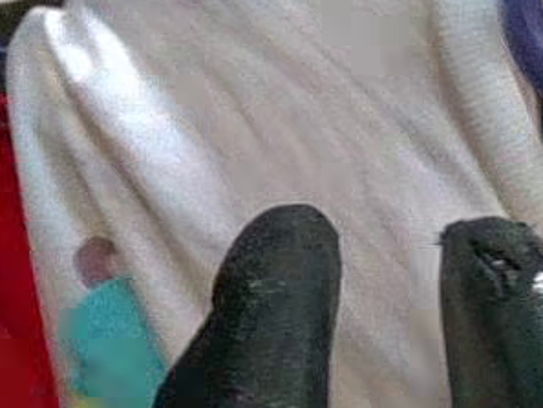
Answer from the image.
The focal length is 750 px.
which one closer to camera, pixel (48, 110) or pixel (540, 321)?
Pixel (540, 321) is nearer.
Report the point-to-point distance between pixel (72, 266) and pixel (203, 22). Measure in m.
They're about 0.075 meters apart.
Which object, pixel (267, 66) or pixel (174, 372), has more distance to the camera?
Looks like pixel (267, 66).
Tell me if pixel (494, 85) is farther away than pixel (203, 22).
no
